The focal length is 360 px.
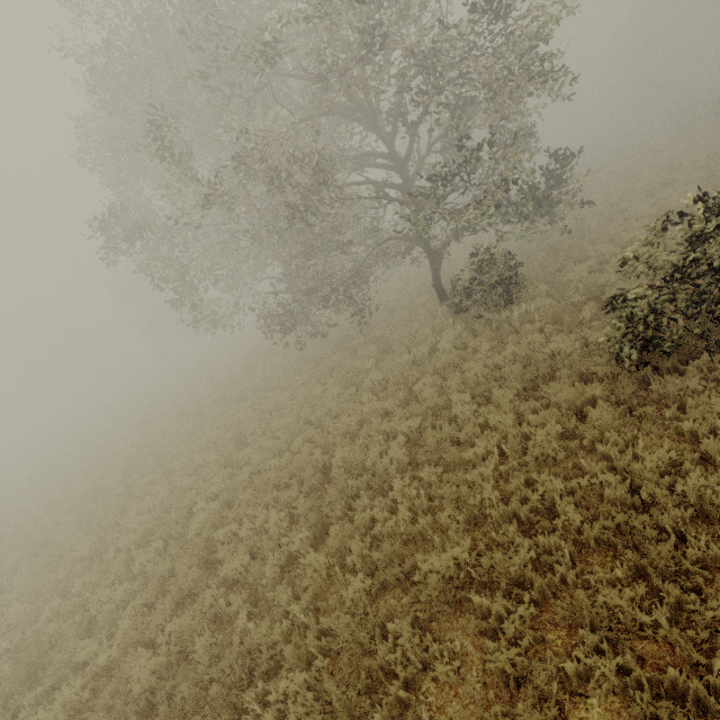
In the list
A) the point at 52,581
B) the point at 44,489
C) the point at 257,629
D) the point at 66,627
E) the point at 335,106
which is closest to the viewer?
the point at 257,629

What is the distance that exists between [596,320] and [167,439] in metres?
17.4

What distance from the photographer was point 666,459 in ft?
16.4

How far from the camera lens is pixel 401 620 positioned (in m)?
4.88

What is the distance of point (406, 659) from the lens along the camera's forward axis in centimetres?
468

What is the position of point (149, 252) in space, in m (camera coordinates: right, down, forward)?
(-9.56, -4.87, 16.31)

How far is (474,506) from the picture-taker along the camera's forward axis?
5949mm

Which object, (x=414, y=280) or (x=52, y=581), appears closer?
(x=52, y=581)

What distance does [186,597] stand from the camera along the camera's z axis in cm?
743

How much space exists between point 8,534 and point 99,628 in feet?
37.9

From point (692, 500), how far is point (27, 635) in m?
12.5

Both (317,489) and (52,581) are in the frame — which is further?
(52,581)

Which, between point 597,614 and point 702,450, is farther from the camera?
point 702,450

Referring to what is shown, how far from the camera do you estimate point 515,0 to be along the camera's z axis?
7555mm

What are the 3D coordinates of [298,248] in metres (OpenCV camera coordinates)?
(-2.60, -4.75, 15.27)

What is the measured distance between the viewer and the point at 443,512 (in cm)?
605

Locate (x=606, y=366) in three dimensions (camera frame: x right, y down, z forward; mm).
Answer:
(5287, 132, 7707)

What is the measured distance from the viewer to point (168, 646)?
20.5ft

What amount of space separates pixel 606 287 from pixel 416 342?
616 centimetres

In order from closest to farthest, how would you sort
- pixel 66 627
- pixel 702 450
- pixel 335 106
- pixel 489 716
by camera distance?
pixel 489 716 < pixel 702 450 < pixel 66 627 < pixel 335 106

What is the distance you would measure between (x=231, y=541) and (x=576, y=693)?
22.4 ft
